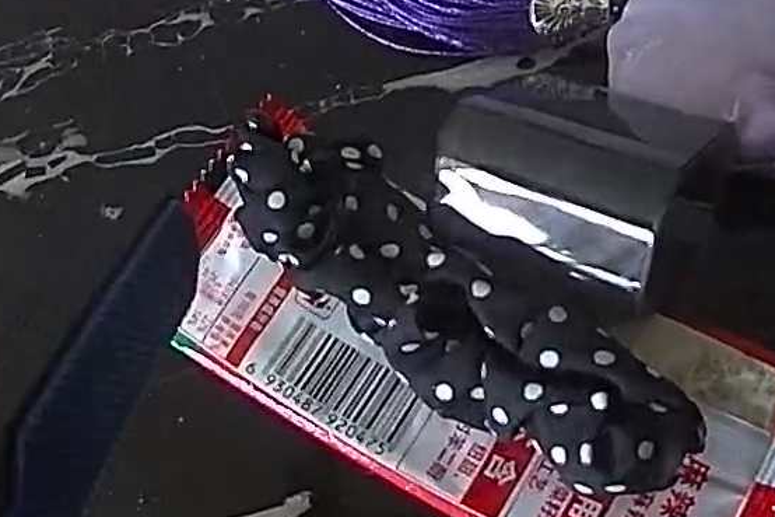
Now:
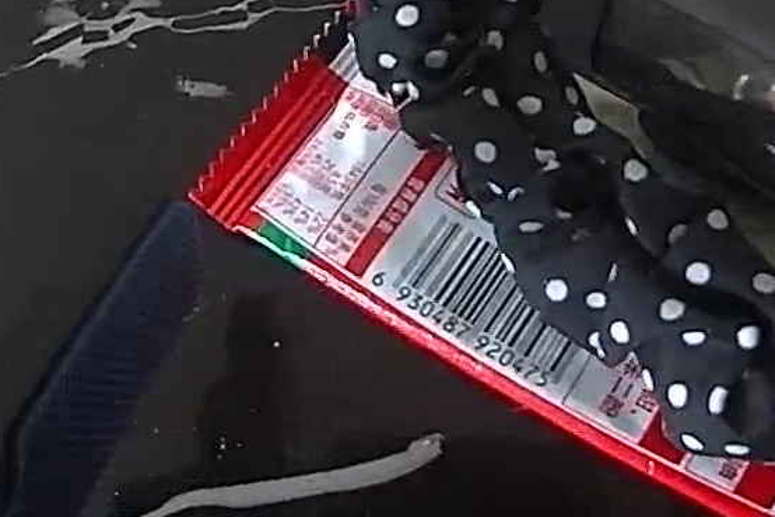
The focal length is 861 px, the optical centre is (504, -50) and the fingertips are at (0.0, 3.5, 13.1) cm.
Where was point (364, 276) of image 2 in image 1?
[239, 366]
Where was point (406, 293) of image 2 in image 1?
[272, 379]
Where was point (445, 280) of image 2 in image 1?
[303, 368]
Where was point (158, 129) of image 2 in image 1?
[88, 247]
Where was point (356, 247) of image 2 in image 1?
[233, 342]
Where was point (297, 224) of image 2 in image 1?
[189, 325]
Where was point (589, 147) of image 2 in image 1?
[443, 276]
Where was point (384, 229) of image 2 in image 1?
[255, 328]
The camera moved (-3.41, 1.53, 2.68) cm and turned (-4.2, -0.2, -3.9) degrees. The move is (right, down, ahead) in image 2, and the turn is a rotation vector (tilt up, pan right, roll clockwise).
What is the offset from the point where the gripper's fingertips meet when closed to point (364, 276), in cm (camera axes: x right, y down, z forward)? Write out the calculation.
In image 1: (239, 366)
Lens distortion: too large to triangulate
Depth by eye: about 12.7 cm
Right of the camera: about -2.2 cm
Down from the camera: about 5.1 cm
Offset = (right, down, depth) - fingertips = (-2.2, 5.1, 12.7) - (0.0, 3.5, 13.1) = (-2.2, 1.6, -0.4) cm
Between the fingers? maybe
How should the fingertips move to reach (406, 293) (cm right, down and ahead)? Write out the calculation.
In image 1: (272, 379)
Lens distortion: too large to triangulate
Depth by eye: about 12.5 cm
Right of the camera: about -1.5 cm
Down from the camera: about 5.3 cm
Offset = (right, down, depth) - fingertips = (-1.5, 5.3, 12.5) - (0.0, 3.5, 13.1) = (-1.5, 1.8, -0.6) cm
Between the fingers? maybe
